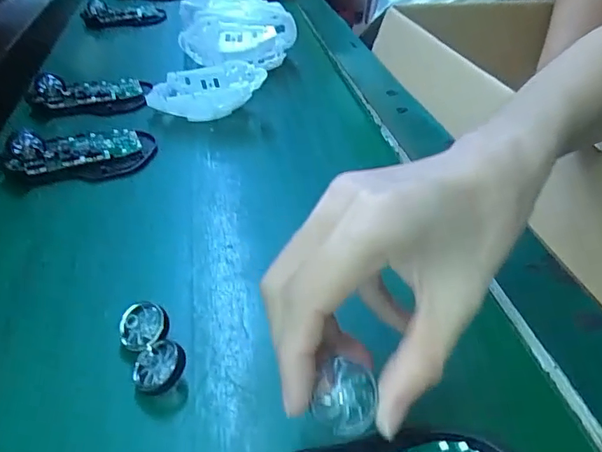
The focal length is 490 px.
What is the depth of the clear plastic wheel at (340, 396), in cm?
18.3
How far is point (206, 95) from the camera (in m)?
0.441
